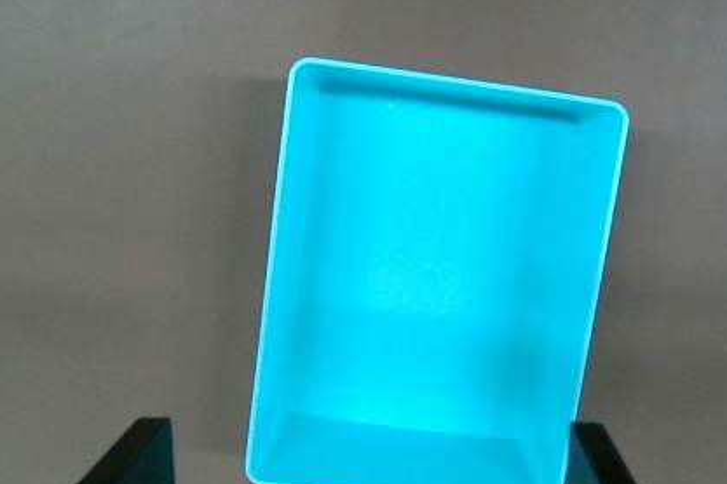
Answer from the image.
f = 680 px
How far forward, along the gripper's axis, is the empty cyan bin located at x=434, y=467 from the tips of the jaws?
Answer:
Approx. 356 millimeters
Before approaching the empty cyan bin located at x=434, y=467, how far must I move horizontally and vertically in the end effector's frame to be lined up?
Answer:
Right by 25 millimeters / down by 206 millimeters
